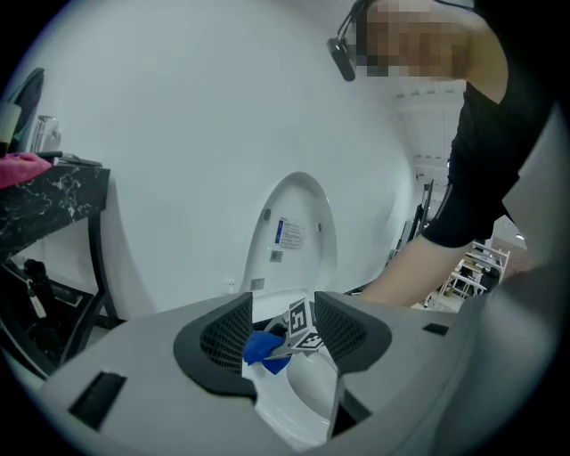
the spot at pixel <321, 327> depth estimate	4.0 in
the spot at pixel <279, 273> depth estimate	19.5 in
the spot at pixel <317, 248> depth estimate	23.2 in
